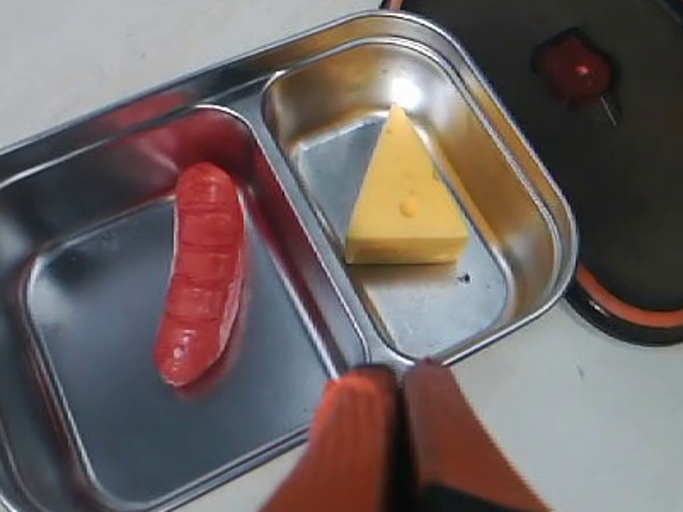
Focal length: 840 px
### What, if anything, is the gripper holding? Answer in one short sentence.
The gripper doesn't appear to be holding anything.

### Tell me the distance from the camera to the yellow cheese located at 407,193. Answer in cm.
I'd estimate 35.0 cm.

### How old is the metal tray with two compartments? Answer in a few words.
Can't tell from the photo.

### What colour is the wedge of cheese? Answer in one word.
Yellow

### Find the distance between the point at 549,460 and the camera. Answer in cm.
Roughly 33.7 cm from the viewpoint.

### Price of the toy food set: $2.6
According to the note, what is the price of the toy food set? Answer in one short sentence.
The toy food set costs $2.6.

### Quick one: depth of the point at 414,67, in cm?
I'd estimate 36.5 cm.

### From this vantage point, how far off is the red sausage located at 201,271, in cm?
34.1 cm.

